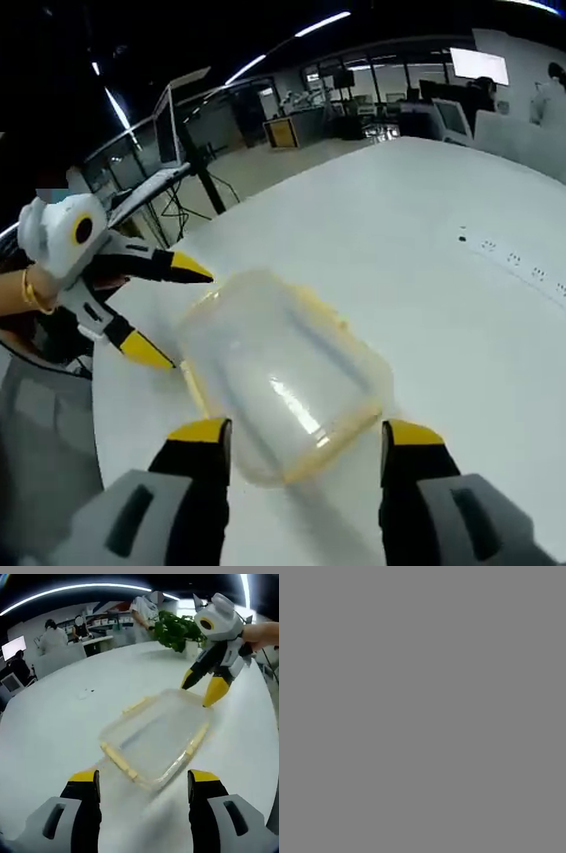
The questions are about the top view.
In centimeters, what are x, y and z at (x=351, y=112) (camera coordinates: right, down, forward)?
(124.4, -342.5, 394.7)

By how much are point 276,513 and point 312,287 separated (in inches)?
9.68

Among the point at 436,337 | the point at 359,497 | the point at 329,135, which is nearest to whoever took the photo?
the point at 359,497

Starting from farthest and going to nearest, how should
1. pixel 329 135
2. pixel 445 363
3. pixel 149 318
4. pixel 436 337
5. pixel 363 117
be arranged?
pixel 329 135 → pixel 363 117 → pixel 149 318 → pixel 436 337 → pixel 445 363

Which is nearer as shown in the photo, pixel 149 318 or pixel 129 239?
pixel 129 239

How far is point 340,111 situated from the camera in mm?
4070

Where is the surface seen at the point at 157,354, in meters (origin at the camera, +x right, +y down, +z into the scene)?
(-0.107, 0.057, 0.184)

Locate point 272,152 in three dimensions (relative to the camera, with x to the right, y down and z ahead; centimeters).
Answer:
(-26.8, -263.8, 452.6)

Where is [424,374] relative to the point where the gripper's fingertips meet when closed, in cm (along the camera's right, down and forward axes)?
(10.0, 1.2, 5.7)

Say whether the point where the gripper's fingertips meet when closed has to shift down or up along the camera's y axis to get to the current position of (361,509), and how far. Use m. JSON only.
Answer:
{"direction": "down", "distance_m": 0.097}

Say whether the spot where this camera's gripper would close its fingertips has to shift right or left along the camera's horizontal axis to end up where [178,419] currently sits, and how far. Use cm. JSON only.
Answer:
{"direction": "left", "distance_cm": 13.7}

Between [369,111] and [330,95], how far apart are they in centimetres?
85.3

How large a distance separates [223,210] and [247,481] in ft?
2.749

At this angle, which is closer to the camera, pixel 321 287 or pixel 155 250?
pixel 155 250

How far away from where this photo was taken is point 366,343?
22.2 cm

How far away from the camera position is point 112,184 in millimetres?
4471

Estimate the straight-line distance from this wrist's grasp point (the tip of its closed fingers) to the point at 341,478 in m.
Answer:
0.085

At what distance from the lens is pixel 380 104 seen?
3.519 meters

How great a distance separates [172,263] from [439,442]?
24.8cm

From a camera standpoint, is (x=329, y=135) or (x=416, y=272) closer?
(x=416, y=272)

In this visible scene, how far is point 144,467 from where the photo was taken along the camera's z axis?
0.596 ft

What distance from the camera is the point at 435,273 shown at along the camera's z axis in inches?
10.04

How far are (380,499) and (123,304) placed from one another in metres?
0.537

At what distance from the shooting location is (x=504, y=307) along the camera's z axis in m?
0.188

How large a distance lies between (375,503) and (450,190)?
521 millimetres

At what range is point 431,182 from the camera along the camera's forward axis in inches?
17.04

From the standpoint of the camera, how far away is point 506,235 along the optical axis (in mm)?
259
